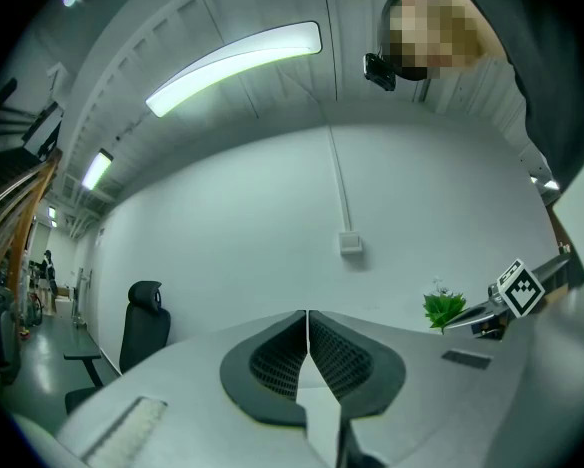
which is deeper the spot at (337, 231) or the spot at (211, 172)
Comparing the spot at (211, 172) and the spot at (337, 231), the more distant object is the spot at (211, 172).
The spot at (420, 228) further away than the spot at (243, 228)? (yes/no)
No.
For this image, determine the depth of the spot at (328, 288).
The spot at (328, 288) has a depth from the camera of 56.7 cm.
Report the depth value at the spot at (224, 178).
The distance between the lens and the spot at (224, 178) is 94.8 cm.
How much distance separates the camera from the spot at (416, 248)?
The spot at (416, 248) lies at roughly 51.5 cm from the camera.
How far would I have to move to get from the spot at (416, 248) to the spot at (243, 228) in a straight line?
The Euclidean distance from the spot at (416, 248) to the spot at (243, 228) measures 81.9 cm.
